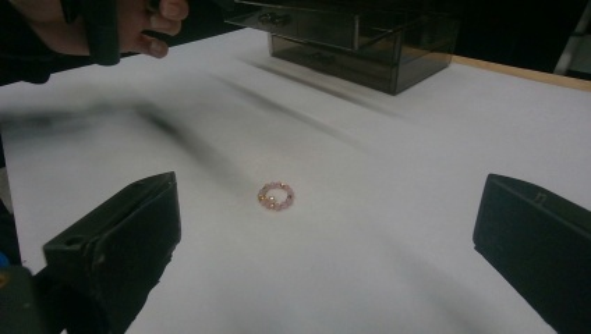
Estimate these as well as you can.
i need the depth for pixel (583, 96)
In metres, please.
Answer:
The depth is 0.321 metres.
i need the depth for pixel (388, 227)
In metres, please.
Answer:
The depth is 0.193 metres.
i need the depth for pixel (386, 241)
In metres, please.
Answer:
The depth is 0.184 metres.
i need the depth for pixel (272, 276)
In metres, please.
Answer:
The depth is 0.170 metres.
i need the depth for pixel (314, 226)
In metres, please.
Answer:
The depth is 0.197 metres.
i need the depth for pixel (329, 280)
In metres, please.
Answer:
The depth is 0.166 metres.
